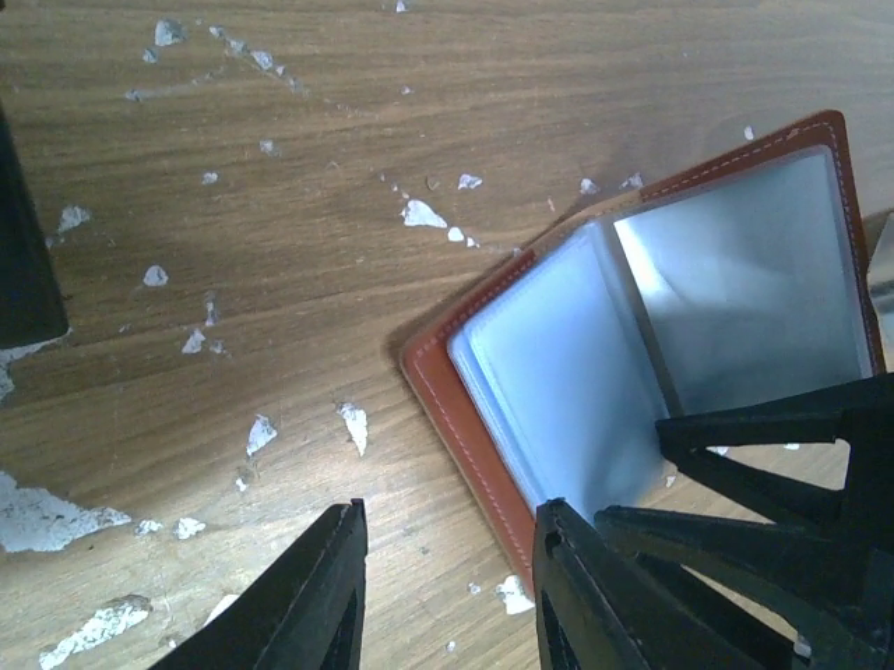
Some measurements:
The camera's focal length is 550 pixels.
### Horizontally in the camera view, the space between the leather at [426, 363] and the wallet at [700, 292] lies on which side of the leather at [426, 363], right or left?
Right

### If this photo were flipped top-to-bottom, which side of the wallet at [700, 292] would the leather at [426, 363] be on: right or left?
Left

